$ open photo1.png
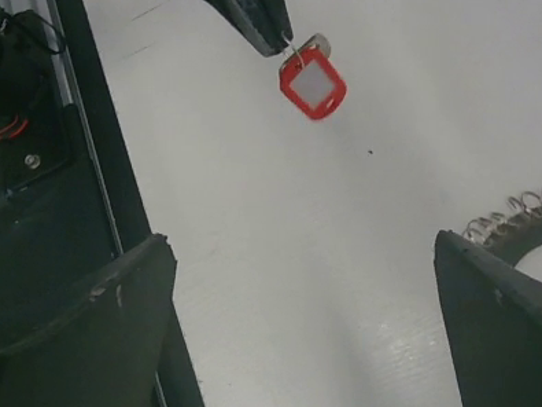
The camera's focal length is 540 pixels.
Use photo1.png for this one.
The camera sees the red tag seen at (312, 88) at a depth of 20.1 centimetres.
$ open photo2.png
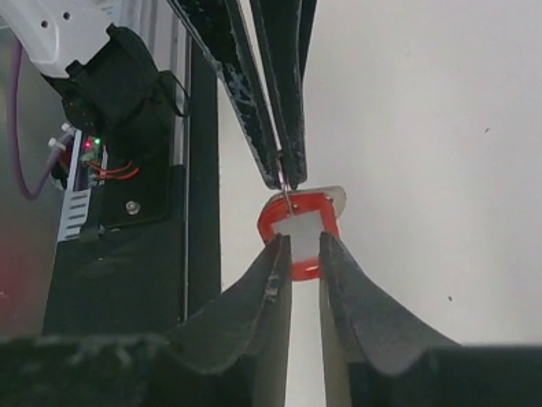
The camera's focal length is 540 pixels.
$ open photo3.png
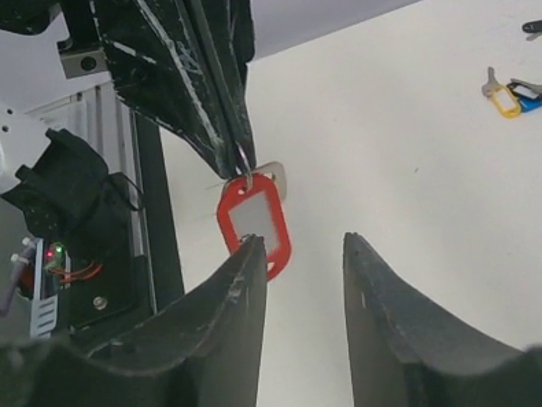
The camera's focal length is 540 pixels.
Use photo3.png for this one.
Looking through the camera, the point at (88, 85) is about 81.7 centimetres away.
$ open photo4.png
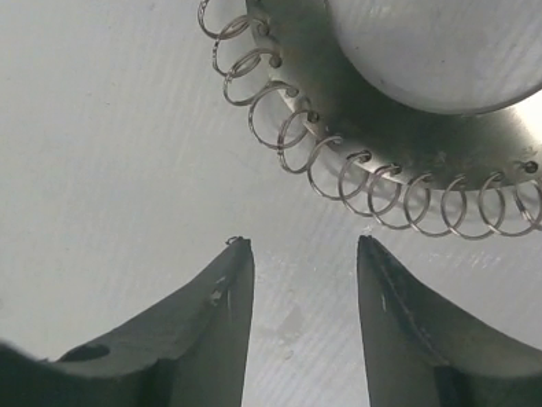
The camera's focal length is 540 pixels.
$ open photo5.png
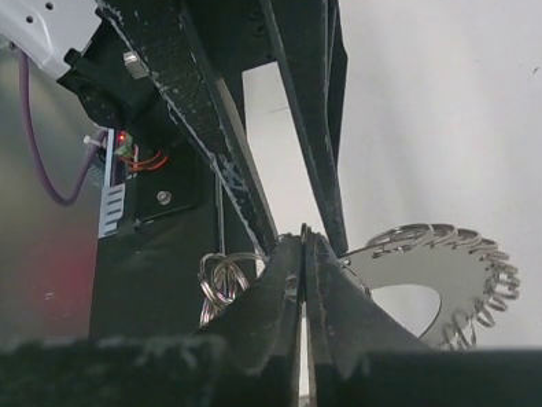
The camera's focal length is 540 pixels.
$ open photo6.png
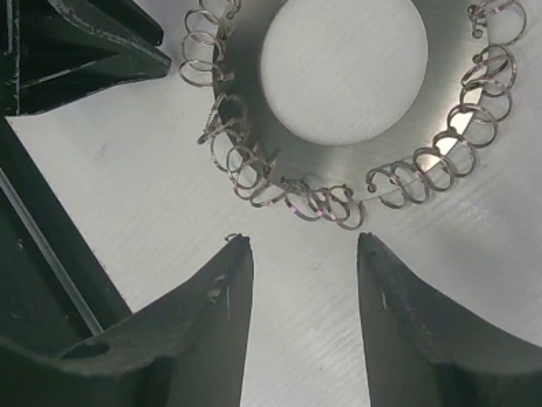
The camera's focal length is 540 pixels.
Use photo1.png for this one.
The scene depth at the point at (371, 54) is 45.2 centimetres.
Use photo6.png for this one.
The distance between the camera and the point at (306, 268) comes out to 26.4 centimetres.
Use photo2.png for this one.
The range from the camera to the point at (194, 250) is 51.2 centimetres.
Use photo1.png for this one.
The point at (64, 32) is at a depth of 56.6 centimetres.
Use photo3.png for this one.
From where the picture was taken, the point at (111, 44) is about 19.6 centimetres away.
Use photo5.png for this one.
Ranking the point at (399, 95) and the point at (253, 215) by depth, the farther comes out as the point at (399, 95).
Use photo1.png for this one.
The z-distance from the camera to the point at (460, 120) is 41.2 centimetres.
